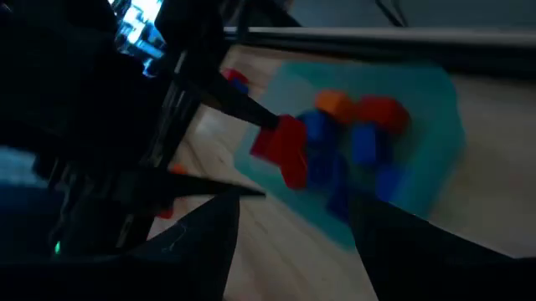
### Is the width of the blue block at pixel x=371, y=140 larger than 0.021 m?
[A] Yes [B] No
[A]

### Toward which side of the image, left or right, must the blue block at pixel x=371, y=140 move to be horizontally centred?
[A] right [B] left
[B]

